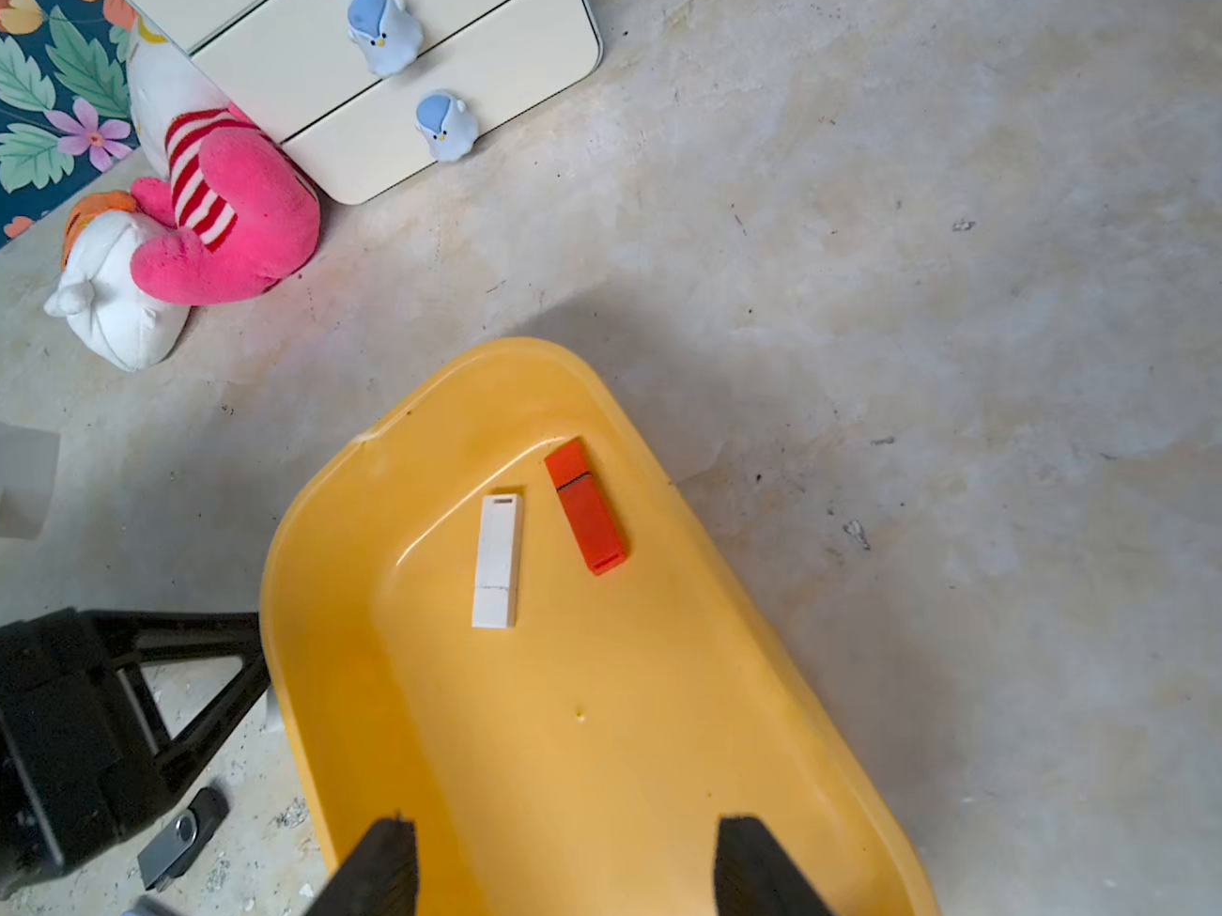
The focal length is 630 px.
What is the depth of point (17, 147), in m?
0.520
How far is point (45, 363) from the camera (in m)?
0.493
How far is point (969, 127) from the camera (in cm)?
25.6
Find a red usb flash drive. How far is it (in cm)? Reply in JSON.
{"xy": [576, 485], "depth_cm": 27.0}
